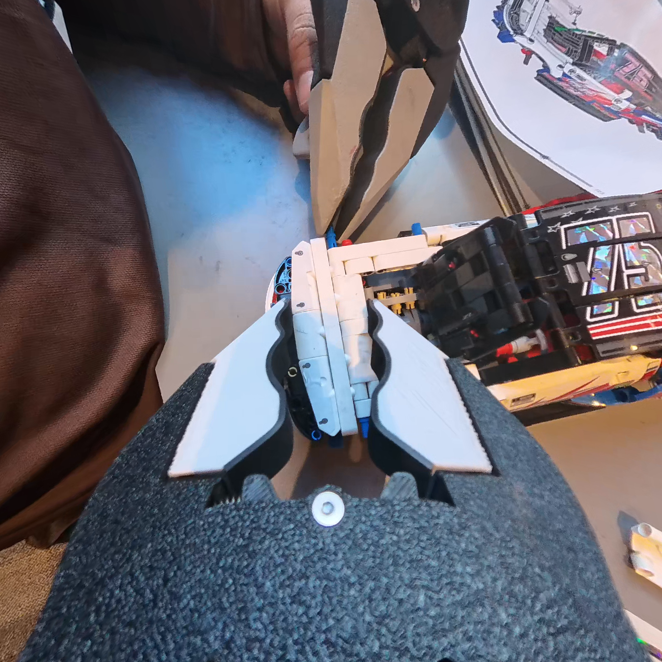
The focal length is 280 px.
<question>Measure how far the black roof at [591, 272] and point [283, 484] are from each other. Report lengths in centimeters. Format: JSON</question>
<answer>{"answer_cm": 19.3}</answer>
<question>Which one's nearer, the blue pin at [331, 234] or point [599, 146]? Format: JSON</question>
<answer>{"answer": "blue pin at [331, 234]"}</answer>
<question>Is point [585, 339] less than 6 centimetres from the camera? Format: JSON</question>
<answer>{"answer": false}</answer>
<question>Identify the one closer to the camera: the open instruction booklet at [573, 89] or the black roof at [591, 272]. Format: JSON</question>
<answer>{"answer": "black roof"}</answer>
<question>depth of point [625, 236]
Report lengths in centimeters. Format: JSON</question>
<answer>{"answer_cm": 12.9}</answer>
<question>Depth of point [337, 348] from the viewer in centimeters? Format: JSON</question>
<answer>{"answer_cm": 14.0}</answer>
<question>Estimate the distance from the camera to point [283, 484]. Report lengths in centimeters. Format: JSON</question>
<answer>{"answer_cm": 16.9}</answer>
<question>How far does the camera sit from point [162, 267] in centimeters? Format: JSON</question>
<answer>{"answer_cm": 20.2}</answer>
